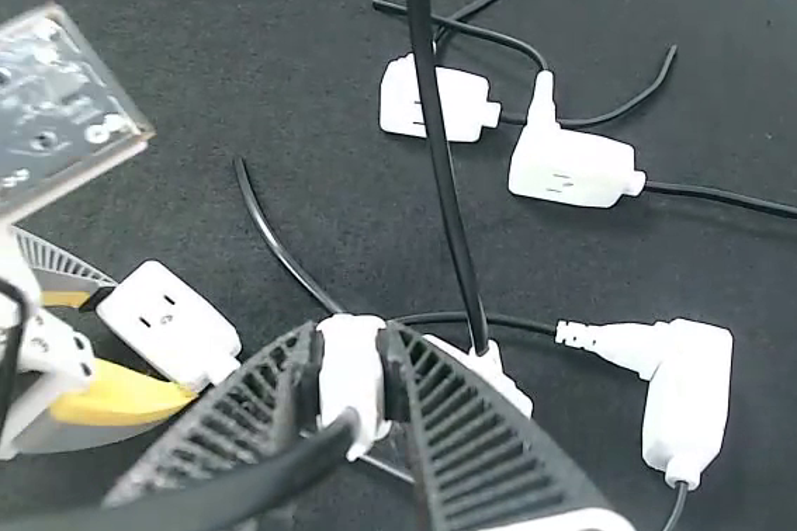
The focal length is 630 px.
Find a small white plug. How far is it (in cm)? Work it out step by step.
Position in the image: (159, 316)
Edges: (146, 360), (201, 297)
Apparent size = sqrt((201 - 146)**2 + (360 - 297)**2) = 84 px
Real size ~ 3.0 cm
Depth = focal length * real size / apparent size = 630 * 3.0 / 84 = 22.5 cm
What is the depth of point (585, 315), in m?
0.250
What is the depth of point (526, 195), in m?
0.277
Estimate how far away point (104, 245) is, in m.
0.264
